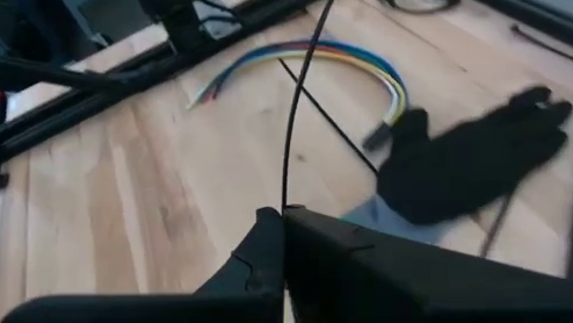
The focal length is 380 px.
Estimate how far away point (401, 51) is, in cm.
48.5
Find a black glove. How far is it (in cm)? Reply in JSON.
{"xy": [472, 159], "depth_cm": 34.2}
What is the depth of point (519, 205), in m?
0.326
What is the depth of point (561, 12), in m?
0.428
